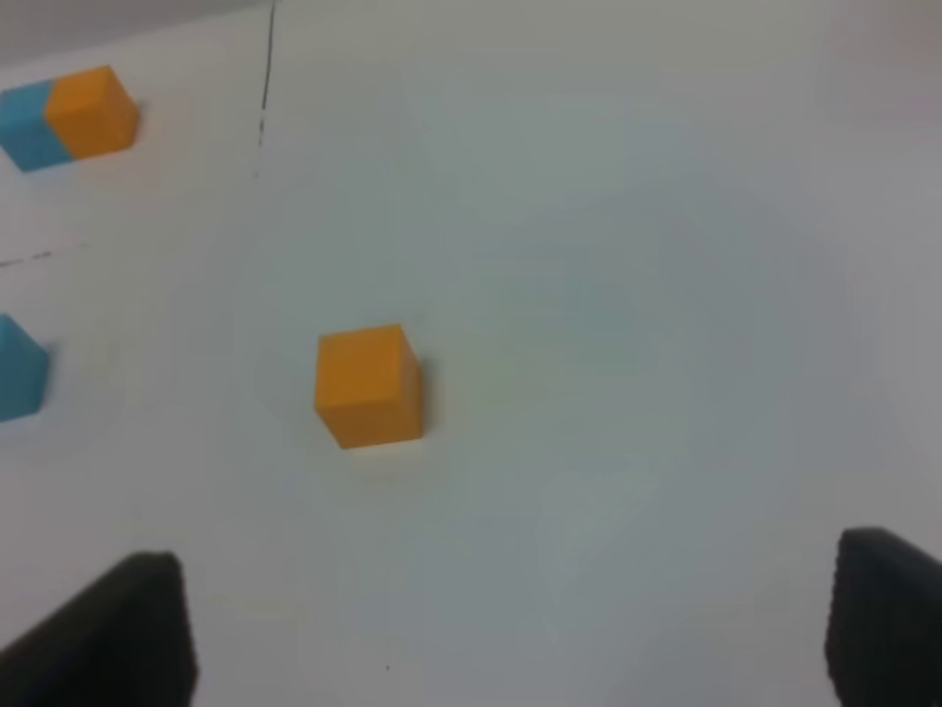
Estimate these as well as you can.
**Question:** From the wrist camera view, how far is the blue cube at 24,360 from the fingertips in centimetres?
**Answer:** 36

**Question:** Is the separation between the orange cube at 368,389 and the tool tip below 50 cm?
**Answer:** yes

